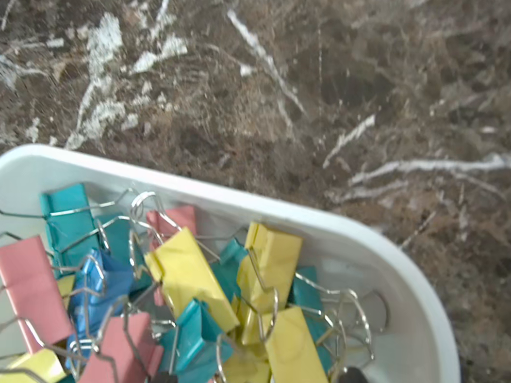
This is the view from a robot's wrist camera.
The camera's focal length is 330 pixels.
**Suppose the picture is spun 180°: on which side of the pink clip at (23, 263) does the blue clip at (194, 367) land, right or left?**
left

**If the blue clip at (194, 367) drifted to the left in the image, would it gain clearance from the pink clip at (23, 263)?**
no

